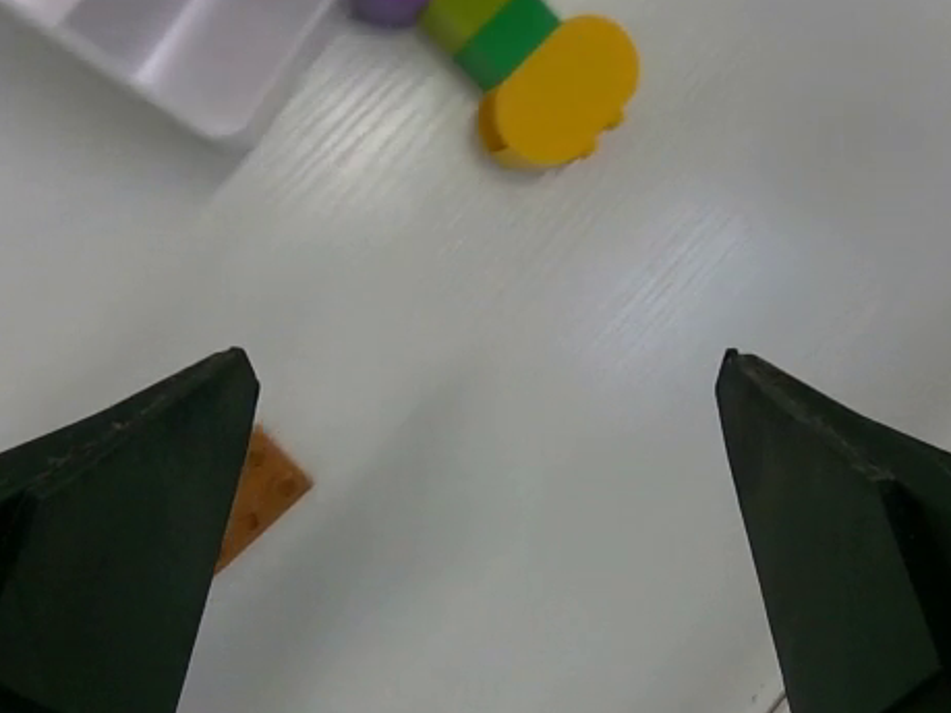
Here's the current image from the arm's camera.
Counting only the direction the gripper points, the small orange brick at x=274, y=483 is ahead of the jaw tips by 4.9 cm.
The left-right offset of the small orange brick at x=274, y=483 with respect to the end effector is 8.2 cm left.
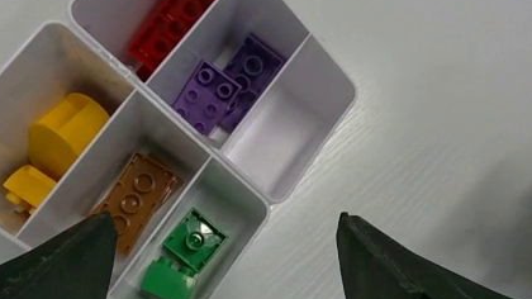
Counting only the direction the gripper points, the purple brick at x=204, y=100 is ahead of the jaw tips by 16.9 cm.
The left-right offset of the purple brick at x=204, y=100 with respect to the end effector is 2.1 cm left.
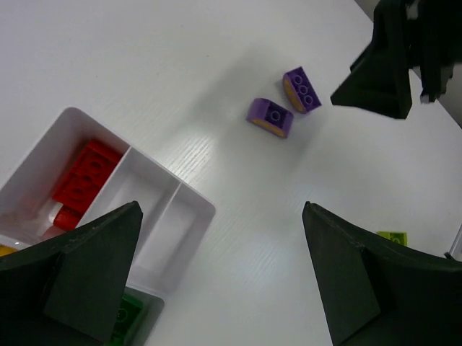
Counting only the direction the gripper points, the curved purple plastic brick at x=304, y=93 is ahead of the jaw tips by 26.0 cm.
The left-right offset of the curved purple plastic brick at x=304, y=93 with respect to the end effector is 10.8 cm right.
